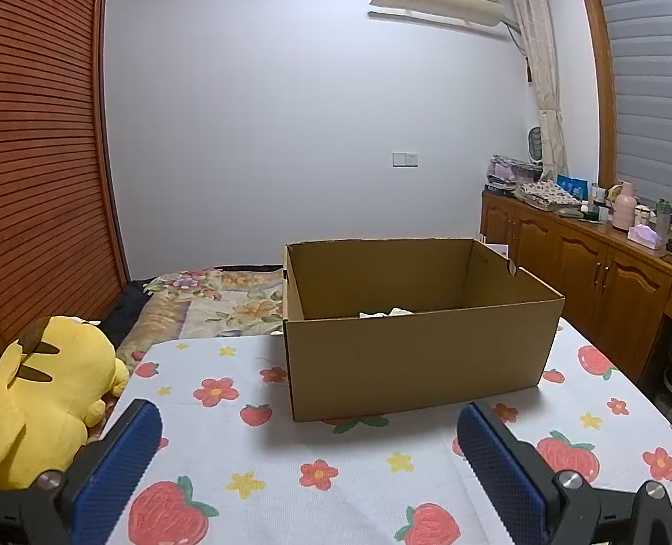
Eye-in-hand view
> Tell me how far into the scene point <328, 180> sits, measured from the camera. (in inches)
83.2 in
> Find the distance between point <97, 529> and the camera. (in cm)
5.2 cm
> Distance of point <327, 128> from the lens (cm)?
200.0 cm
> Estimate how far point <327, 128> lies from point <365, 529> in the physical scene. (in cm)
207.2 cm
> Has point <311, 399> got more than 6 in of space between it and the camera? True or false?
true
